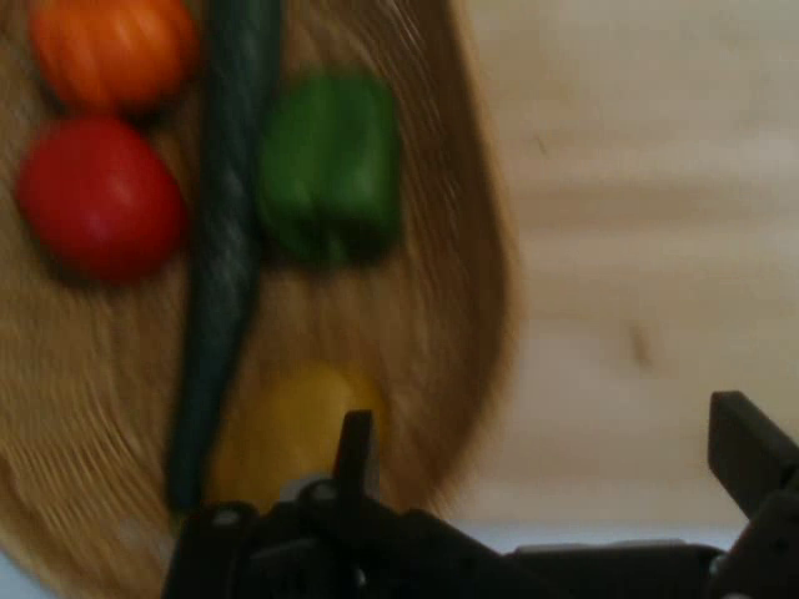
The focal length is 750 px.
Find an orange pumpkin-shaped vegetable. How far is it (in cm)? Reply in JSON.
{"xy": [112, 55], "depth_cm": 36.9}
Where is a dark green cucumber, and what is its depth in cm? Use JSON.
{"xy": [242, 75], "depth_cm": 36.3}
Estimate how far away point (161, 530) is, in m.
0.36
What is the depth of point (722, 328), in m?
0.36
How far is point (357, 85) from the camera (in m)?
0.36
